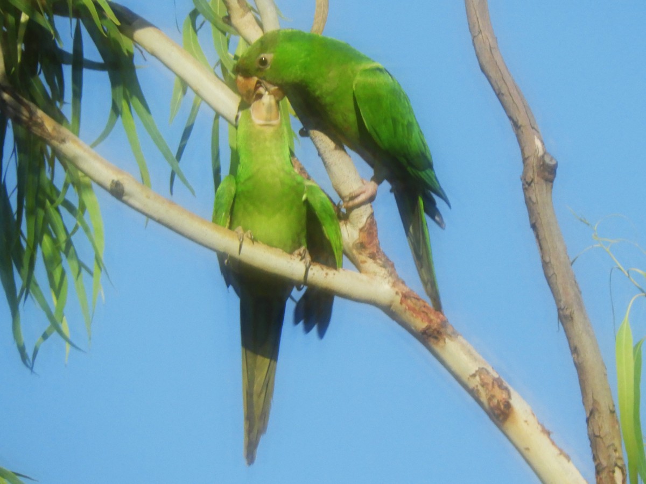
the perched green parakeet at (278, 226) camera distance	18.2 inches
